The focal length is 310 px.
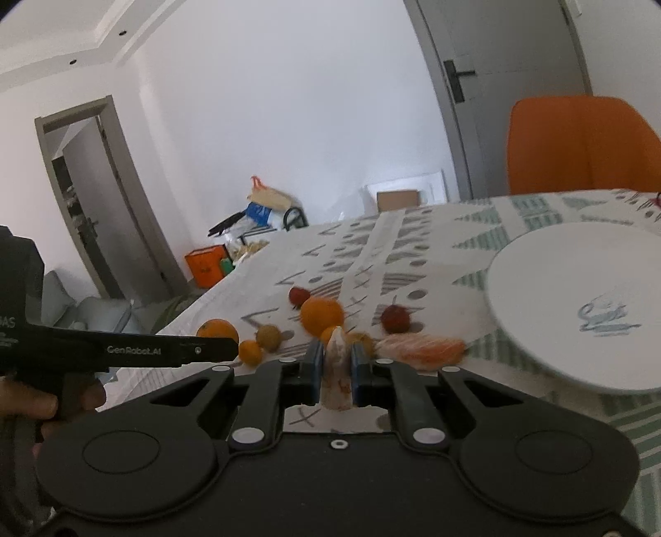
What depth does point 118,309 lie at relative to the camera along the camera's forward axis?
134.6 cm

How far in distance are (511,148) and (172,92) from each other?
7.772 ft

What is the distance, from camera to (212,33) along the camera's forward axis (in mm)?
1492

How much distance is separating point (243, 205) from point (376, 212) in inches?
39.59

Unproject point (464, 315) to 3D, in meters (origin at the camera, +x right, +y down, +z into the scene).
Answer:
(0.103, 0.035, 0.238)

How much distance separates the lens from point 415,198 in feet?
5.300

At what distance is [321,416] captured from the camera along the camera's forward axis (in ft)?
0.648

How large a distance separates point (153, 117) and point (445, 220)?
8.657 feet

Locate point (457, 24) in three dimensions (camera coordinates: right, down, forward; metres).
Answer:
(0.588, -1.235, 1.074)

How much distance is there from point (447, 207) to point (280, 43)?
166.9 centimetres

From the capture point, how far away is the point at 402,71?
4.351ft

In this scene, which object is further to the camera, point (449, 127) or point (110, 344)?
point (449, 127)

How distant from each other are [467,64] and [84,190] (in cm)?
333.6

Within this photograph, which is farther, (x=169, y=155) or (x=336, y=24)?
(x=169, y=155)

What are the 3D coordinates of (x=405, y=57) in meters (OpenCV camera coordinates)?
(0.338, -1.106, 1.277)

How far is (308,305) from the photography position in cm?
27.0

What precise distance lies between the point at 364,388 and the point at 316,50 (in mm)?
1845

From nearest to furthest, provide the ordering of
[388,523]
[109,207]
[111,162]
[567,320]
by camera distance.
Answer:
[388,523] < [567,320] < [111,162] < [109,207]

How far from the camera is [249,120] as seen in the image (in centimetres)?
177.3

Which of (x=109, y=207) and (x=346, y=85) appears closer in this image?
(x=346, y=85)

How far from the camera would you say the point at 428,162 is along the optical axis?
1.540m

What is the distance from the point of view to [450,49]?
45.97 inches

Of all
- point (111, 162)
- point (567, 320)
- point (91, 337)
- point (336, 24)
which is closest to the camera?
point (91, 337)
